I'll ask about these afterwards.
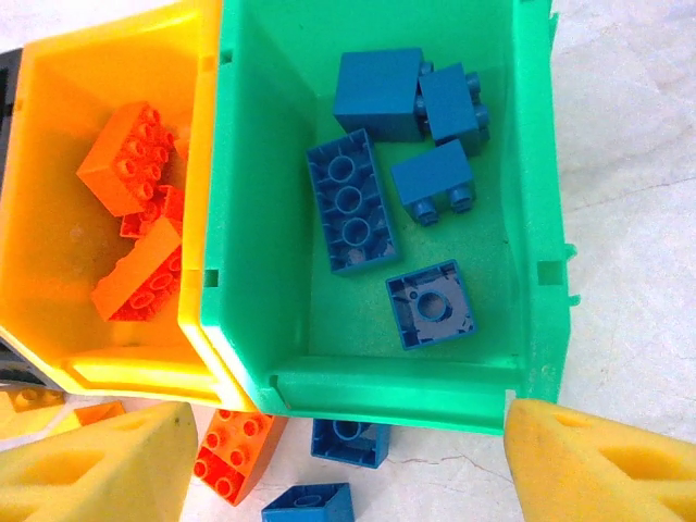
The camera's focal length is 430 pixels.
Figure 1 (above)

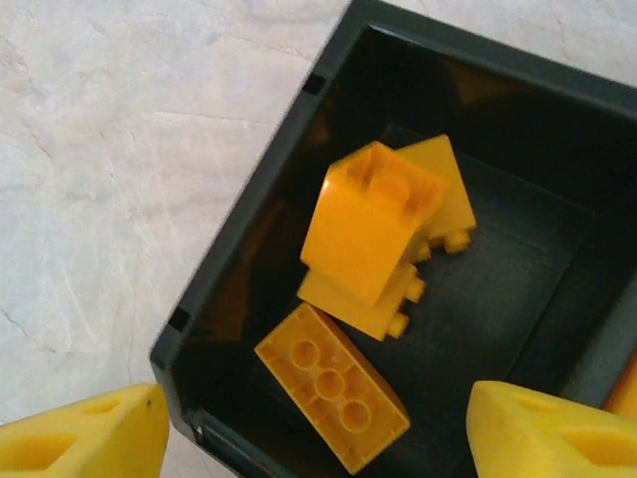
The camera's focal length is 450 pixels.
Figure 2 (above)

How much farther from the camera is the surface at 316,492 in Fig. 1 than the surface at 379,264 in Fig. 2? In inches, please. 2.0 in
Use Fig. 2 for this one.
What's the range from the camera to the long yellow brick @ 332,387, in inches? ~7.3 in
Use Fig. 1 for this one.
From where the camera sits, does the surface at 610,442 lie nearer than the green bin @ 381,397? Yes
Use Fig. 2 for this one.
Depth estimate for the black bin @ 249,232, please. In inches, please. ~5.8 in
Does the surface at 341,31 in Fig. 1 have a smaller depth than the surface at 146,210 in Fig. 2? Yes
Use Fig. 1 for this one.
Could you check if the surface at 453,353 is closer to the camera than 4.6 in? No
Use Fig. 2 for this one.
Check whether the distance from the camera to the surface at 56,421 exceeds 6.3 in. No
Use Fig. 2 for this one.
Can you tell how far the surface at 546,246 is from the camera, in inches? ~7.5 in
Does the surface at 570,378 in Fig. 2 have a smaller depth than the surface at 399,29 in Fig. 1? Yes
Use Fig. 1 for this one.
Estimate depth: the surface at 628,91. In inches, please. ~7.5 in
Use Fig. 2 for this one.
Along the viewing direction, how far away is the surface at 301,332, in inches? ~7.5 in
